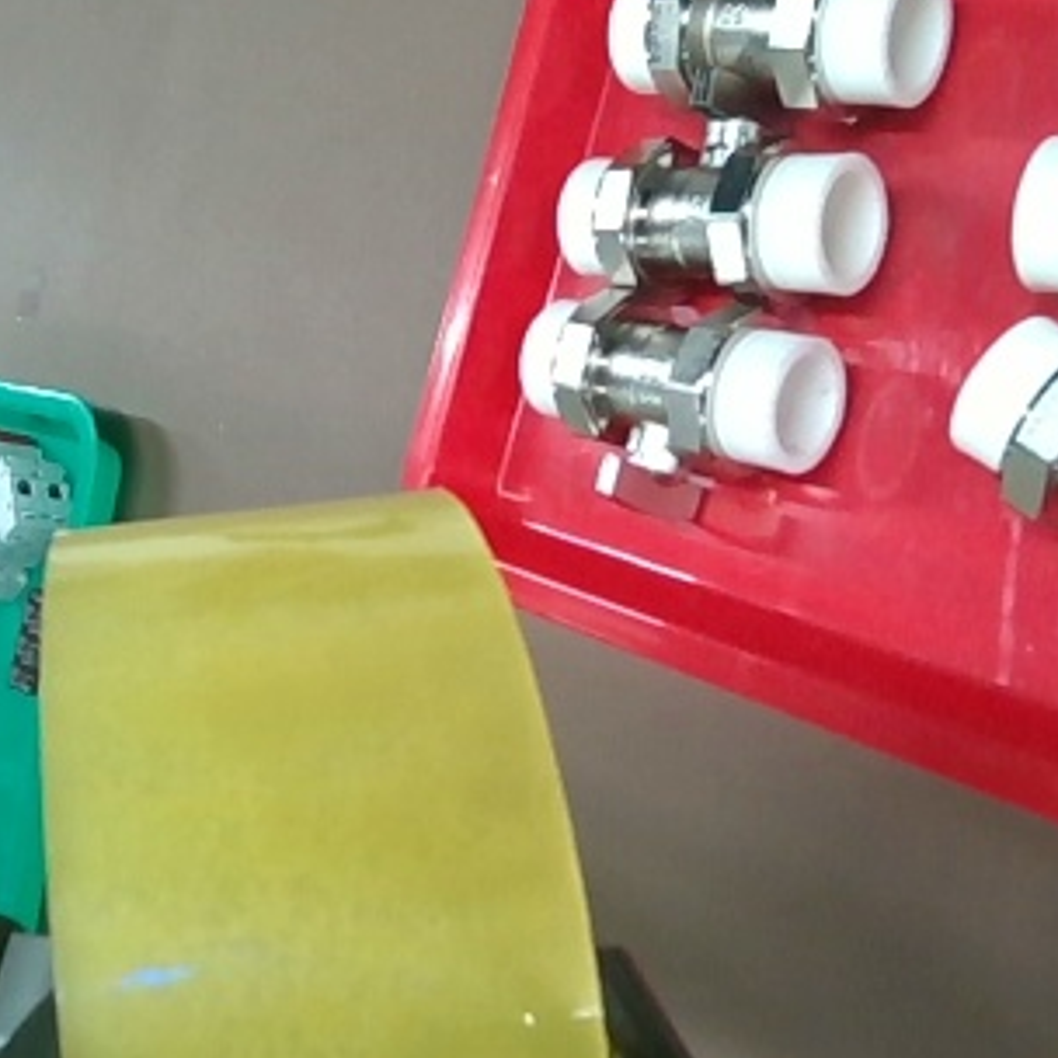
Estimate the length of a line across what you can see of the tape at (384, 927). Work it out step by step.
Actual span ≈ 5.2 cm
Edge pixels: (57, 956), (584, 910)
Span in the image = √((584 - 57)² + (956 - 910)²) = 529 px
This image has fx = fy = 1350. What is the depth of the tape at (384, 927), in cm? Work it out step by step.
Depth = focal length · actual span / span in the image = 1350 · 5.2 / 529 = 13.3 cm
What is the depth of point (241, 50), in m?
0.66
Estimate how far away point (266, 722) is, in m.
0.14
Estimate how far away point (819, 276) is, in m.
0.39
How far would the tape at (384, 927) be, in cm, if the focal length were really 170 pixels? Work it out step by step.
Depth = focal length · actual span / span in the image = 170 · 5.2 / 529 = 1.7 cm
